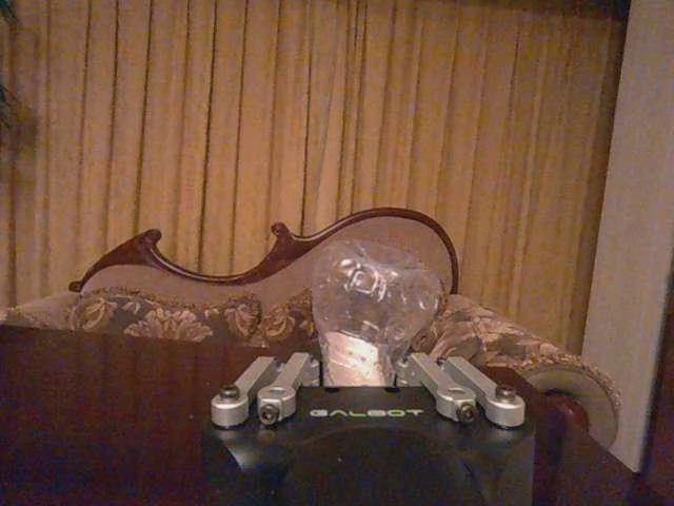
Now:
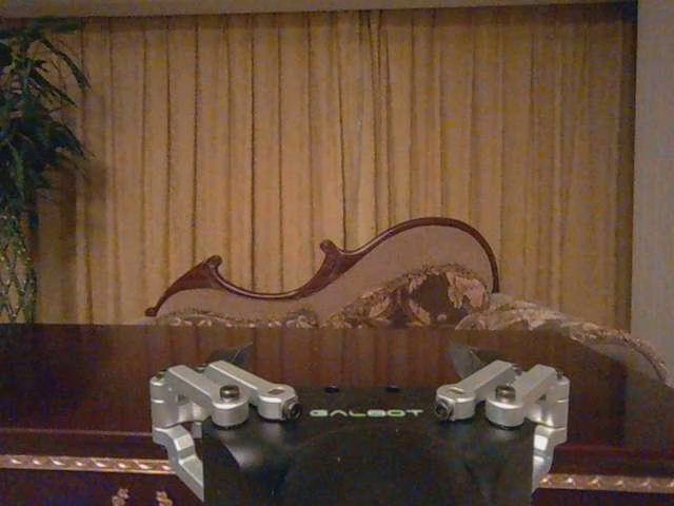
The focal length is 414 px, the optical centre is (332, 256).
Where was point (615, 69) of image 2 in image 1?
[598, 68]
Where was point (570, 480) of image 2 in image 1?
out of view
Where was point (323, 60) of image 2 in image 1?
[295, 22]
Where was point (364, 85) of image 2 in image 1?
[337, 56]
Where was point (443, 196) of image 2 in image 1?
[410, 186]
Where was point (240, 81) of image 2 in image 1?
[200, 36]
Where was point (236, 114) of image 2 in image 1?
[193, 72]
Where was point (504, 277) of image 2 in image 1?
[464, 278]
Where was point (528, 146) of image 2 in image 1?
[502, 140]
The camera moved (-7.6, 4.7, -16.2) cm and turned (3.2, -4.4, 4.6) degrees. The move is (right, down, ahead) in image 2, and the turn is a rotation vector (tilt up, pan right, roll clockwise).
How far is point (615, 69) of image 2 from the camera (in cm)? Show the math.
Same point in image 1: (598, 68)
Lens distortion: small
Corrected for the turn = (598, 68) rotated by (-3.2, 4.4, -4.6) degrees = (622, 64)
Disparity in x = 622 − 615 = 7 px, too small to triangulate
Depth ≈ 241.8 cm
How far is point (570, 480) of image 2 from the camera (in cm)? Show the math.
Same point in image 1: out of view, so can't triangulate
Depth ≈ 37.7 cm
